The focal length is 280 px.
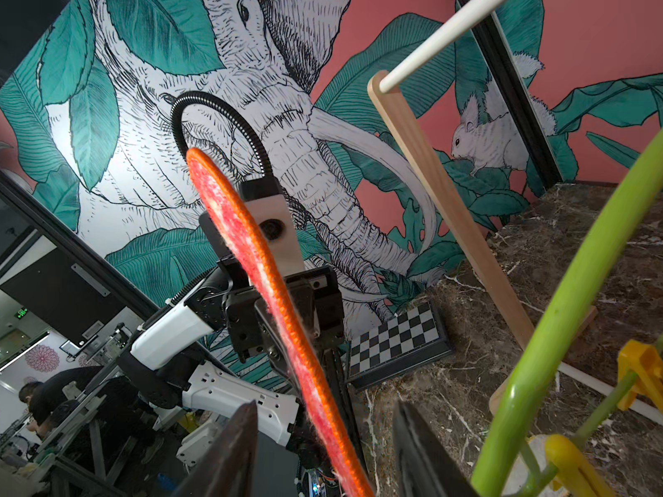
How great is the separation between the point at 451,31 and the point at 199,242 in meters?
0.655

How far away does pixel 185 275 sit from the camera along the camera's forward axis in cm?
70.8

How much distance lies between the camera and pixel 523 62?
0.633 metres

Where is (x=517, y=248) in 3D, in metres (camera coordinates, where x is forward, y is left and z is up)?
(0.647, -0.419, -0.001)

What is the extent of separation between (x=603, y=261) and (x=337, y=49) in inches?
25.93

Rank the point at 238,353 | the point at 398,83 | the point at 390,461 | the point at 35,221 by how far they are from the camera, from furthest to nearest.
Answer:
the point at 35,221 > the point at 390,461 > the point at 398,83 > the point at 238,353

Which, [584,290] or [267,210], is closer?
[584,290]

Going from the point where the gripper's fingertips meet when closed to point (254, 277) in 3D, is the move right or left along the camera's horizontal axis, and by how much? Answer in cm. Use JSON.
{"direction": "left", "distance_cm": 3.9}

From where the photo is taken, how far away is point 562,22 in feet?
1.721

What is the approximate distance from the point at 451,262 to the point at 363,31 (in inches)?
22.67

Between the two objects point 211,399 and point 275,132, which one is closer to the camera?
point 211,399

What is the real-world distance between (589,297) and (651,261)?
532mm

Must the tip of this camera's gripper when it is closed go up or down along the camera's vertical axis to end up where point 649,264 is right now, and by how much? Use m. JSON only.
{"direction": "up", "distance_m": 0.029}

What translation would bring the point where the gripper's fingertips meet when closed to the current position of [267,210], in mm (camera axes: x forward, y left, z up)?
(86, 39, 76)

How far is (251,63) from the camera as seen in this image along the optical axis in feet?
1.954

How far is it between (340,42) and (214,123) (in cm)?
32.0

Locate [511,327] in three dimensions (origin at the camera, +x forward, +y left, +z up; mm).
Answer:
(412, -262, -108)

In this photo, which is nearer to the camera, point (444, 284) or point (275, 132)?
point (275, 132)

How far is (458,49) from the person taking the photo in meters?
0.658

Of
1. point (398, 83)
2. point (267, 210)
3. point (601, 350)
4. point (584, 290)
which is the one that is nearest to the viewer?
point (584, 290)

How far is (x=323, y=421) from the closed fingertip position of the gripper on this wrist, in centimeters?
2.6

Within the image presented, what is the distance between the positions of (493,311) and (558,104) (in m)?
0.443

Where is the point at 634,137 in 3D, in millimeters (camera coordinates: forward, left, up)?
(538, -557, 191)

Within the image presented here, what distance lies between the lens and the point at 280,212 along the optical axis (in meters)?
0.183

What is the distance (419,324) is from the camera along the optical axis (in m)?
0.620

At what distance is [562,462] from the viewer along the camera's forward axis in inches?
5.31

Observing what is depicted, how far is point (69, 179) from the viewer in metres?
0.609
